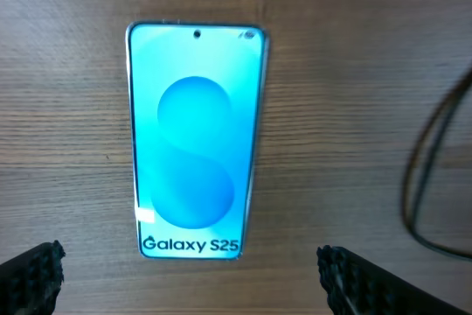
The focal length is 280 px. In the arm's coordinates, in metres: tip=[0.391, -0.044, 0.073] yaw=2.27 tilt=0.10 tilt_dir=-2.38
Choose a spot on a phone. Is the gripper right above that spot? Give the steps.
Phone: pixel (197, 62)
Going straight down, the gripper lands at: (195, 171)
Offset right in the picture: about 0.000 m
Offset up in the picture: about 0.060 m
Picture right, in the arm's axes = (cos(yaw), sin(yaw)) = (cos(2.27), sin(2.27)) = (-0.644, 0.765)
Picture up, in the arm's axes = (-sin(yaw), cos(yaw)) = (-0.765, -0.644)
Move = offset right * picture right + offset up * picture up = 0.000 * (-0.644, 0.765) + 0.060 * (-0.765, -0.644) = (-0.046, -0.039) m
Goal = tip + move = (0.391, -0.044) + (-0.046, -0.039) = (0.345, -0.083) m
Distance to move = sqrt((-0.046)^2 + (-0.039)^2) = 0.060 m
Lined up (within 0.02 m)? 0.060 >= 0.02, so no
